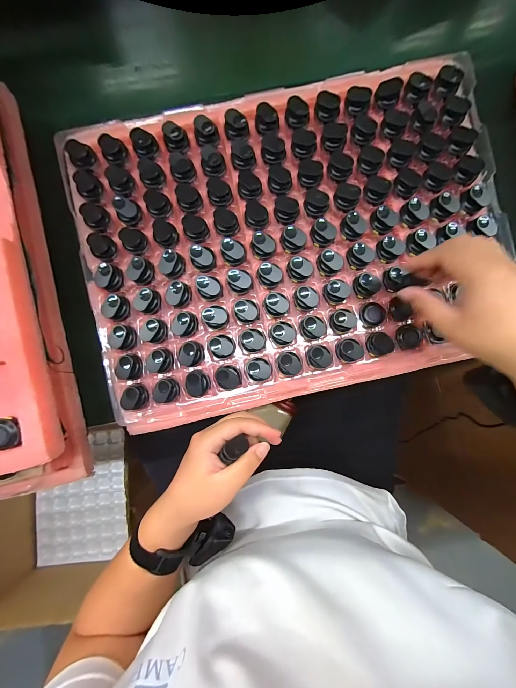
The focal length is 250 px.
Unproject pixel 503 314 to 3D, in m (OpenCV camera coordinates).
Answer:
(0.190, -0.021, 0.181)

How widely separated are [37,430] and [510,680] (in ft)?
1.26

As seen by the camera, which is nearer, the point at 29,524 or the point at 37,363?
the point at 37,363

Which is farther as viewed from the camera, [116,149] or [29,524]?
[29,524]

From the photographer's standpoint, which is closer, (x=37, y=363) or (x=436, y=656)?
(x=436, y=656)

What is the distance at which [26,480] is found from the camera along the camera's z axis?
0.26 m

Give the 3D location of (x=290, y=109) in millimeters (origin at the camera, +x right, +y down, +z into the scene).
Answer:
(42, -272, 314)

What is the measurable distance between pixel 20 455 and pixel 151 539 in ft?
0.47

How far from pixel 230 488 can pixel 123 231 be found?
30.6 cm

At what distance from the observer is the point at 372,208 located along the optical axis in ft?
1.01

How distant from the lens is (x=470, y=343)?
205 millimetres

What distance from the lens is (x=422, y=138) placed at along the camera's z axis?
0.31m

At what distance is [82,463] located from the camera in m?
0.31

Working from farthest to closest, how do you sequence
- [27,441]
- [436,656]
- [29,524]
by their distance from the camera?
[29,524] > [27,441] > [436,656]

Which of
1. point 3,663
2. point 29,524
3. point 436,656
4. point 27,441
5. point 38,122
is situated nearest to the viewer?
point 436,656

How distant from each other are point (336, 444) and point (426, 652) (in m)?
0.39

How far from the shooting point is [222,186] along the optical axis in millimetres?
319

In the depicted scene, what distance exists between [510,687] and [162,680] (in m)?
0.22

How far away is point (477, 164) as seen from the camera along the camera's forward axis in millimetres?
296

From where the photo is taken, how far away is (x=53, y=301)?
13.35 inches

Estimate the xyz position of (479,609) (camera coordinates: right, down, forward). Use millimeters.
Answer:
(156, 186, 150)

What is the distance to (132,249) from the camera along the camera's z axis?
0.32m

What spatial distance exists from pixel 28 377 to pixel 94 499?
693mm
